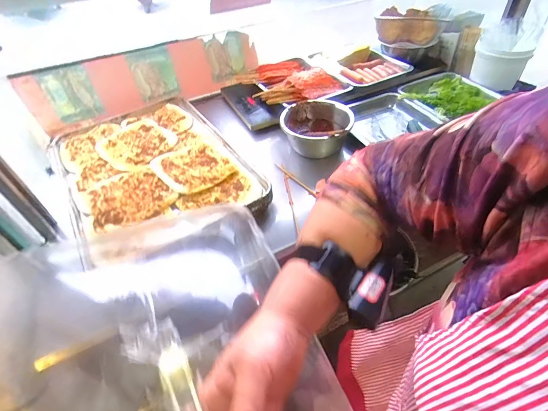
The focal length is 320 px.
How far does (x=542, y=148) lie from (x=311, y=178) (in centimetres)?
75.4

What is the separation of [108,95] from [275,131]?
1.872 ft

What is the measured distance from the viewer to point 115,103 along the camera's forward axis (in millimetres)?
1082

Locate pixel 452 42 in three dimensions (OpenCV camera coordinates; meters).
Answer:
(0.674, -0.616, 1.148)

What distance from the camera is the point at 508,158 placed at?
0.619 ft

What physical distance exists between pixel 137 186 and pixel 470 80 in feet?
3.672

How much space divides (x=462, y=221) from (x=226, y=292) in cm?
59.1

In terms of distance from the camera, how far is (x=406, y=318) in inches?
20.51

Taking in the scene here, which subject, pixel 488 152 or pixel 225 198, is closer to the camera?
pixel 488 152

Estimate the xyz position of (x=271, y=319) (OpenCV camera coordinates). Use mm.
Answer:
(-2, 101, 282)

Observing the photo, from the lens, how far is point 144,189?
2.528 ft

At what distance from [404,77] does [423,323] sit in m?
0.882

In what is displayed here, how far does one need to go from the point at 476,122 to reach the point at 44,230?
83.2 centimetres

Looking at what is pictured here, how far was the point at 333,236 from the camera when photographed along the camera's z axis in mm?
328

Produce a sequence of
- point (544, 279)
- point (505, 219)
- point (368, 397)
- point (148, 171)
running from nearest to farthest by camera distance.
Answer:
point (544, 279), point (505, 219), point (368, 397), point (148, 171)

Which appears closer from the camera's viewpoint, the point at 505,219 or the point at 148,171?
the point at 505,219

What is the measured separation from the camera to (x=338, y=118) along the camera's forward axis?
909 millimetres

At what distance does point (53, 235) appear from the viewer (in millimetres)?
748

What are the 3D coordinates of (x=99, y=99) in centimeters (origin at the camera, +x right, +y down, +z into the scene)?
(-56.6, -34.6, 105.0)

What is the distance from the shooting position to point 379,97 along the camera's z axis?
1.012 metres

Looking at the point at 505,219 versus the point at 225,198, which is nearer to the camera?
the point at 505,219

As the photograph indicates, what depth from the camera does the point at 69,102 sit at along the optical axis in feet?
3.343

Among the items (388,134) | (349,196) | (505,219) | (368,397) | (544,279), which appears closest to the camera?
(544,279)
